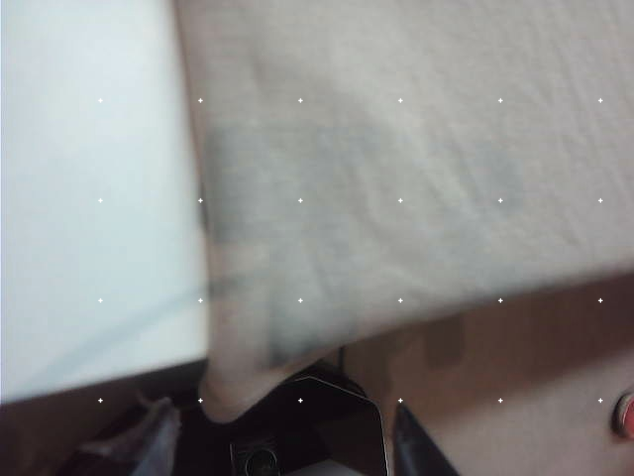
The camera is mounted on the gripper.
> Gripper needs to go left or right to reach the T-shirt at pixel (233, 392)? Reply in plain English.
For the T-shirt at pixel (233, 392), it's left.
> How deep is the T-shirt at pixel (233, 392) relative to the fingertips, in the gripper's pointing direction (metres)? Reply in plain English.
0.012 meters.
